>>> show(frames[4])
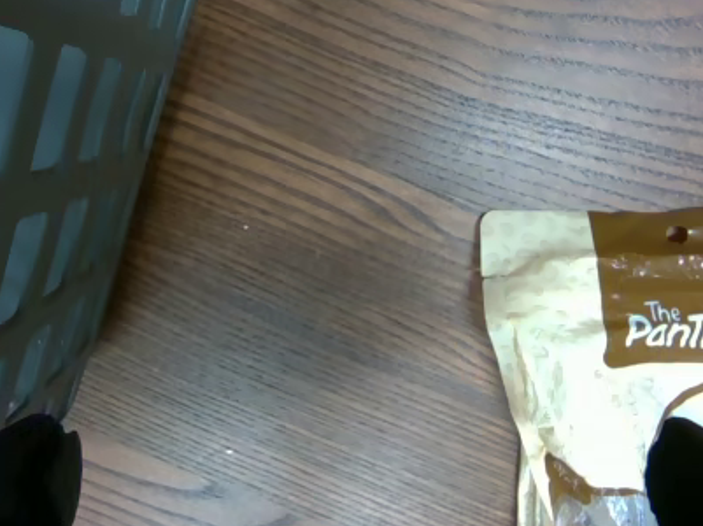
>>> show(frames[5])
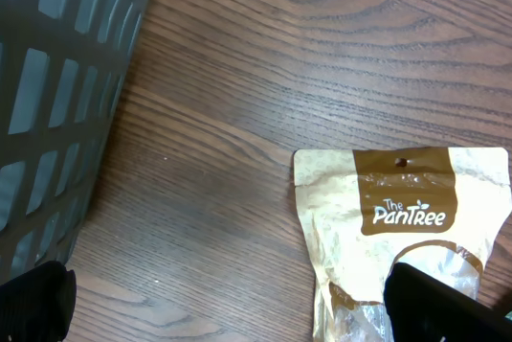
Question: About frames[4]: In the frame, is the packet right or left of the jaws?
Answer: Right.

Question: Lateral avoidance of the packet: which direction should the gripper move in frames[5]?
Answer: Left.

